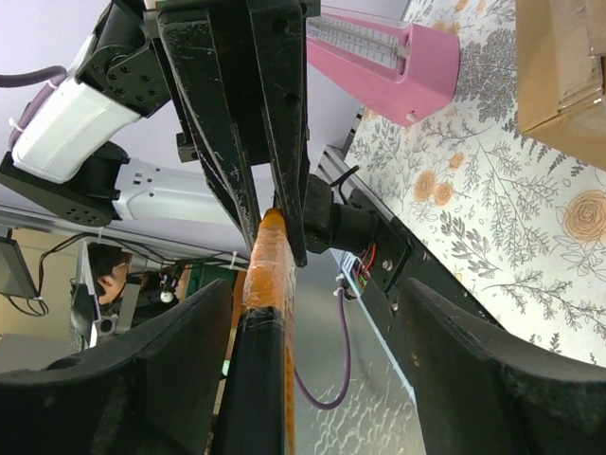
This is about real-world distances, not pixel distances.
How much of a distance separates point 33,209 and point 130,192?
0.460m

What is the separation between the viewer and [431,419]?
0.101 meters

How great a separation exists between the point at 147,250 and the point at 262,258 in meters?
0.758

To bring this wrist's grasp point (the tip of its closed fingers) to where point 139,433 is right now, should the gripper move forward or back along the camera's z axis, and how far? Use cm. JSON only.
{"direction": "back", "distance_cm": 7.9}

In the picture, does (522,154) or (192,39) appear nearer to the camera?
(192,39)

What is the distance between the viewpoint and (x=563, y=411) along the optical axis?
47 mm

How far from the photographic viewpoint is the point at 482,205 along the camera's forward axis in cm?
40.2

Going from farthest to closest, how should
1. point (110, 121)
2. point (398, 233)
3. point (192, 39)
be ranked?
point (398, 233) > point (110, 121) > point (192, 39)

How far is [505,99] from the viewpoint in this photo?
16.00 inches

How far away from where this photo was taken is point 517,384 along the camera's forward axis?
56 millimetres

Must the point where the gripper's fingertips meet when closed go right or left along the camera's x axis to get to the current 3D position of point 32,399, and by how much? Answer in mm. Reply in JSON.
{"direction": "left", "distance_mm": 35}

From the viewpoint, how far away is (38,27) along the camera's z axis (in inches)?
25.67

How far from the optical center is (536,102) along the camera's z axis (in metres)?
0.221

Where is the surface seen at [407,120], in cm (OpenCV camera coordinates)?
(14.2, -14.4, 55.1)

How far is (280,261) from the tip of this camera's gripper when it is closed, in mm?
18

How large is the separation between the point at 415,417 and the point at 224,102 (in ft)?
1.231

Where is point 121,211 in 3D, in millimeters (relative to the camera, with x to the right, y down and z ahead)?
(-211, -18, 485)

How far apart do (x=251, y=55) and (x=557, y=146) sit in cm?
17.9

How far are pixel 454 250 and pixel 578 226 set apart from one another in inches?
5.19

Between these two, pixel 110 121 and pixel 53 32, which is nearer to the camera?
pixel 110 121

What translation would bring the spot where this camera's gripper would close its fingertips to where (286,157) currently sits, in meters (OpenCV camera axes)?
(-0.012, -0.053, 0.047)

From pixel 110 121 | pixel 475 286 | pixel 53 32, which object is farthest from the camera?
pixel 53 32

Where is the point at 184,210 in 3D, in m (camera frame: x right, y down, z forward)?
(-0.140, -0.019, 0.490)

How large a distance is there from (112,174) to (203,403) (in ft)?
1.388

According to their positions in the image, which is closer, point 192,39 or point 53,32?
point 192,39

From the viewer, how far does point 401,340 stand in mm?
464

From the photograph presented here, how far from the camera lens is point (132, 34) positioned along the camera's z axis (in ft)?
0.908
